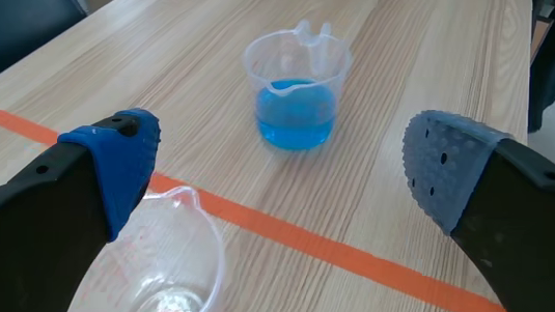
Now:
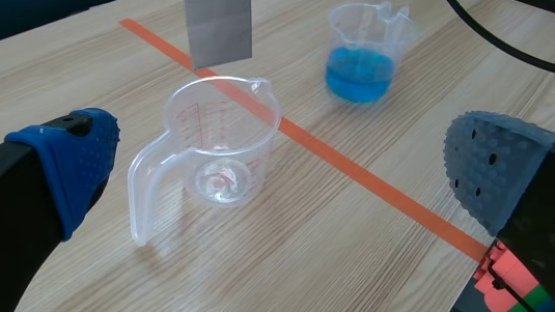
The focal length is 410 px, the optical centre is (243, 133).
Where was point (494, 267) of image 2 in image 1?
out of view
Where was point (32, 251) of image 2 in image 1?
on the gripper
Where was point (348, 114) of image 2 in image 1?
[298, 170]
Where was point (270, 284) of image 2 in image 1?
out of view
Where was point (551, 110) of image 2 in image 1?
[506, 96]
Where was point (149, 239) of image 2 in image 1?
out of view
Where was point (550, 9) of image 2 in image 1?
out of view
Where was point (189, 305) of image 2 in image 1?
out of view
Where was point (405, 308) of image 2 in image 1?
out of view
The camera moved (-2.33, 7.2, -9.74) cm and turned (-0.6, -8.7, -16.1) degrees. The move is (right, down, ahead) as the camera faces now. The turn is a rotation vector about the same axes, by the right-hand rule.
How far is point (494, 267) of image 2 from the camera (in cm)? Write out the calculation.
Same point in image 1: out of view, so can't triangulate
Depth: about 31.0 cm
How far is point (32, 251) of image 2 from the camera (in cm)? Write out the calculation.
Same point in image 1: it moves with the camera, so can't triangulate
Depth: about 8.5 cm
